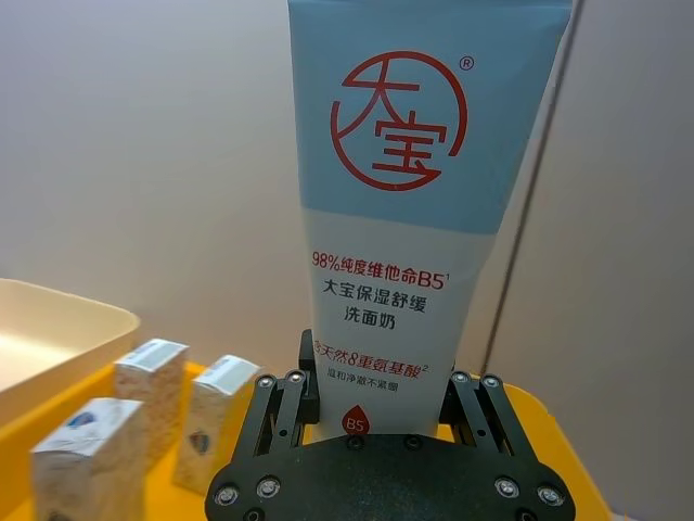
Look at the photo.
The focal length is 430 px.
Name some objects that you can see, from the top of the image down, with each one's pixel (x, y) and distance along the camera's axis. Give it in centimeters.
- small rectangular package: [414, 118], 7.8 cm
- beige plastic bin: [50, 340], 52.8 cm
- small rectangular package: [152, 373], 34.5 cm
- small rectangular package: [220, 396], 33.7 cm
- small rectangular package: [92, 467], 24.0 cm

